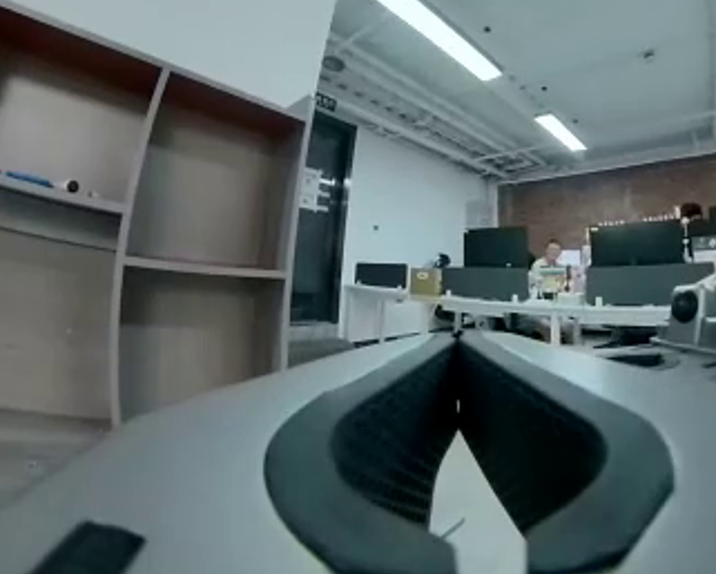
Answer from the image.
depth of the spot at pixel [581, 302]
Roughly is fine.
~2.0 m.
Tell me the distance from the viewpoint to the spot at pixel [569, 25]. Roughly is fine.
~1.7 m.
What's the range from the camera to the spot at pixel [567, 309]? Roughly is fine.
~2.0 m.
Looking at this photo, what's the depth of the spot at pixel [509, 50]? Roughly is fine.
~2.2 m.
